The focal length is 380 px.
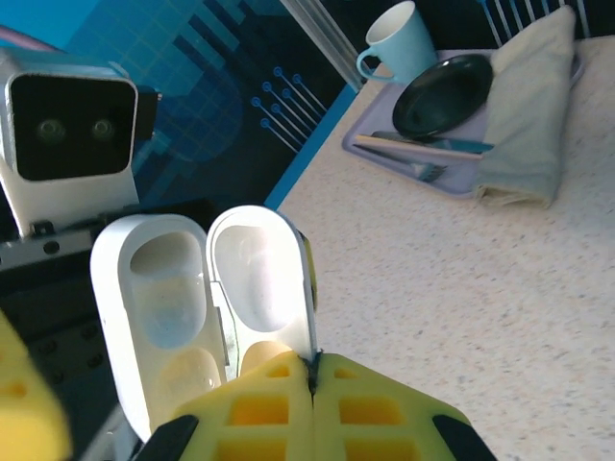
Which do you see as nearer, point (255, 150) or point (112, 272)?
point (112, 272)

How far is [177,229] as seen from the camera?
8.6 centimetres

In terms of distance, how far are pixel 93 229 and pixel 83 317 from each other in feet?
0.123

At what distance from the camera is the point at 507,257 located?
376mm

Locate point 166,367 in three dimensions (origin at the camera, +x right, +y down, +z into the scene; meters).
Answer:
(-0.033, 0.031, 0.086)

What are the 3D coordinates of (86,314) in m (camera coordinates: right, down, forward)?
(-0.093, 0.034, 0.157)

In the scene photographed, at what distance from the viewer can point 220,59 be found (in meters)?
0.663

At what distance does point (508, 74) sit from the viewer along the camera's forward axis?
0.463 metres

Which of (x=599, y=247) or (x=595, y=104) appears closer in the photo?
(x=599, y=247)

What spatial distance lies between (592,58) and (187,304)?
53.7 centimetres

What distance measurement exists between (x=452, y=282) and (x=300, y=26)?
1.895ft

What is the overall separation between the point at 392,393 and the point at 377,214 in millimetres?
470

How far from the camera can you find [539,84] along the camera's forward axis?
416mm

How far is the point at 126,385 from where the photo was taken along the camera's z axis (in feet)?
0.270

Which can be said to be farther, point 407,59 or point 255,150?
point 255,150

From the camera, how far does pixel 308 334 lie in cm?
8.3

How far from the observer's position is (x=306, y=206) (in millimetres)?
656
